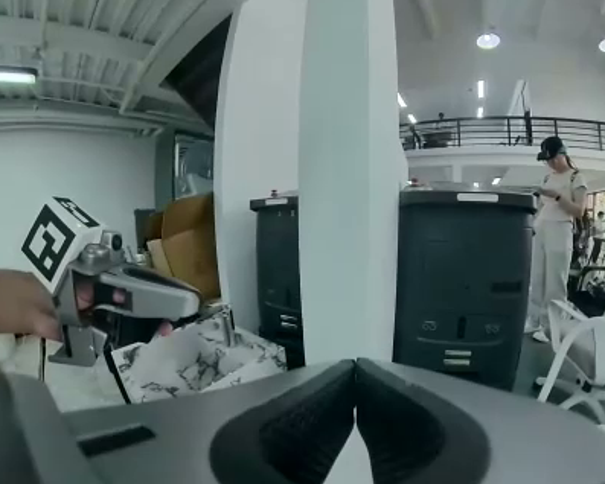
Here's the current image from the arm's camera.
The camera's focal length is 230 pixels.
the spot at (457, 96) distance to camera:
408.3 centimetres
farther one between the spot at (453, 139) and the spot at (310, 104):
The spot at (453, 139)
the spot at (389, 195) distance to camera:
59.4 centimetres
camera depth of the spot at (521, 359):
96.8 centimetres
